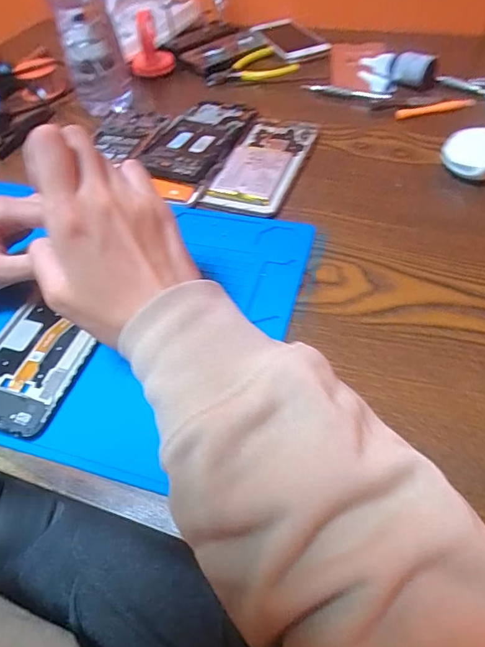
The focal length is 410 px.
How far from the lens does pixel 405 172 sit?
1.263 ft

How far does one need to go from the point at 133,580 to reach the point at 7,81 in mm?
598

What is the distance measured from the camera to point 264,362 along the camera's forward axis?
0.19 metres

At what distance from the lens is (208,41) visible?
1.821 ft

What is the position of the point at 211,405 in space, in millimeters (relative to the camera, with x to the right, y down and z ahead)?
(-14, 37, 182)

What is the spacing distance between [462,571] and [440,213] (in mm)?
277

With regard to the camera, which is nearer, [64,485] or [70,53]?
[64,485]

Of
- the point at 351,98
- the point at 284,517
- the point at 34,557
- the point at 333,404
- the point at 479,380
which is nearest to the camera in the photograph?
the point at 284,517

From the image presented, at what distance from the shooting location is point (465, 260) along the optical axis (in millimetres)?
301

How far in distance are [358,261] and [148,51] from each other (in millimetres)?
474

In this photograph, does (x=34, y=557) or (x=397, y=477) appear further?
(x=34, y=557)

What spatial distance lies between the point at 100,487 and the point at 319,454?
0.419ft

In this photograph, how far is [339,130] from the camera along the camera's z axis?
0.43 meters

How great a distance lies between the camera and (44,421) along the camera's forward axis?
0.24m

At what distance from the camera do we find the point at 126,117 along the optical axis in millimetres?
458

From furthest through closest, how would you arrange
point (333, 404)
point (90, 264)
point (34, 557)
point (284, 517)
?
point (34, 557)
point (90, 264)
point (333, 404)
point (284, 517)

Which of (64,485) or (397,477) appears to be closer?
(397,477)

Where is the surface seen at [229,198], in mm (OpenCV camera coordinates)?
(-11, -112, 368)

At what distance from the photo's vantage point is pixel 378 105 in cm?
45.9

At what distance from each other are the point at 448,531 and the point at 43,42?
0.77m

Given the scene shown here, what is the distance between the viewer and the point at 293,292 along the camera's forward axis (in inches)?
11.75

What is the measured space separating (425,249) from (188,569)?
33.1 centimetres

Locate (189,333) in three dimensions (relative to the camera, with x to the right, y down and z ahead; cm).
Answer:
(-2.7, 0.5, 20.5)
